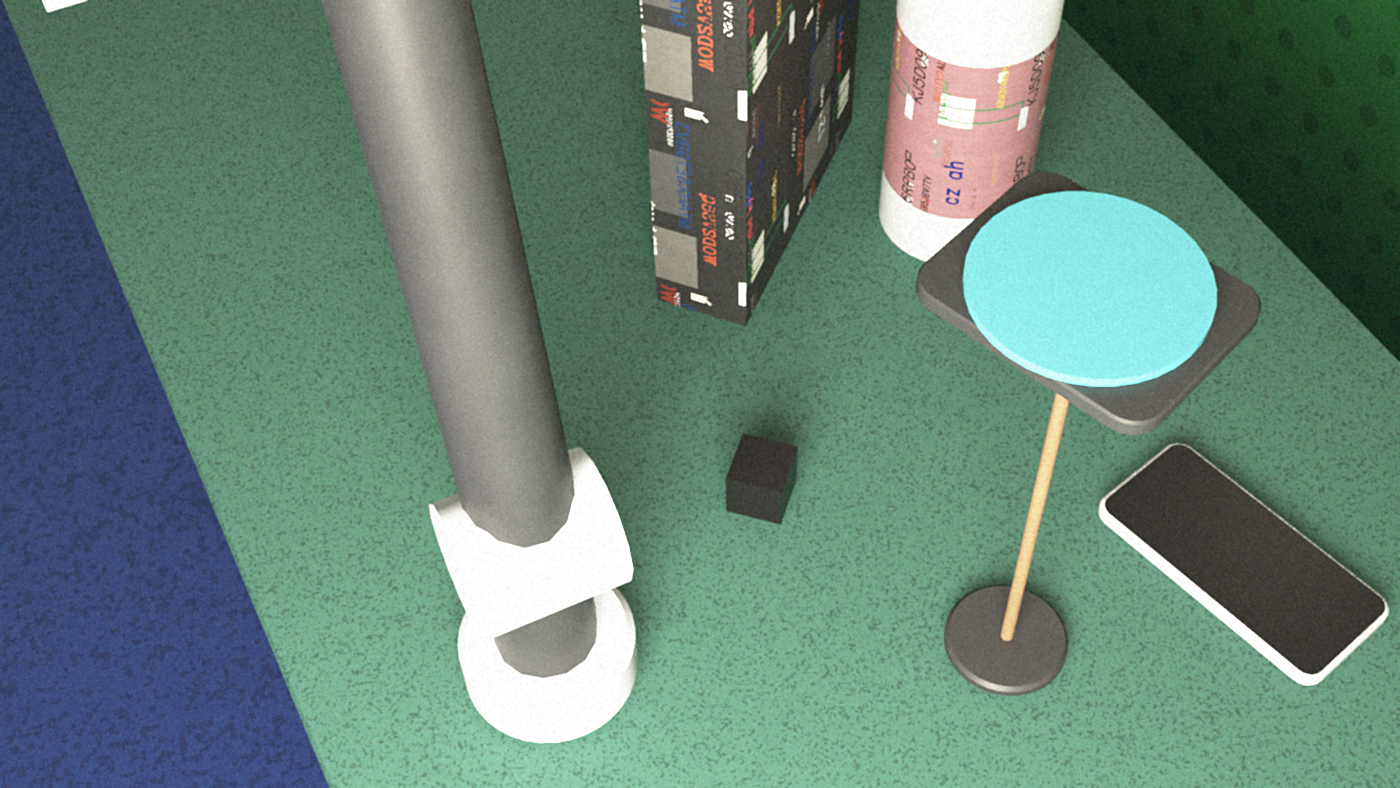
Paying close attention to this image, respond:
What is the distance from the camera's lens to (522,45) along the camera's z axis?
3.869 feet

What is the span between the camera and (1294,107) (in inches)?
57.62

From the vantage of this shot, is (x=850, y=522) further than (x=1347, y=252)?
No

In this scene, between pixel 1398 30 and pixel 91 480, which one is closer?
pixel 1398 30

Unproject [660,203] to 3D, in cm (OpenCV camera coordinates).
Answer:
(-2.2, -10.4, 97.2)

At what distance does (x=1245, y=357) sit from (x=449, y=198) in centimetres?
54.0

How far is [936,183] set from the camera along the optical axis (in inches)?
39.48

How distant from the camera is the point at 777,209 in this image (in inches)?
39.92

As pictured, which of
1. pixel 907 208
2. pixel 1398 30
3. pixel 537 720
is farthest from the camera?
pixel 1398 30

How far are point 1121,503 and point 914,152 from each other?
227 mm

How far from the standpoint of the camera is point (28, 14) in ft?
3.962

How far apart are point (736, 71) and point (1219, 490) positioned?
0.339 m

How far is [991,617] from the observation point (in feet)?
2.939

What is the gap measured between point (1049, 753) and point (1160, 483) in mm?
171

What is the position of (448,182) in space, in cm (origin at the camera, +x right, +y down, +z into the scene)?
(-9.1, -7.7, 64.4)

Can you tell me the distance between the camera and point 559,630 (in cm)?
81.7

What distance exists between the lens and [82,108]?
1.149 metres
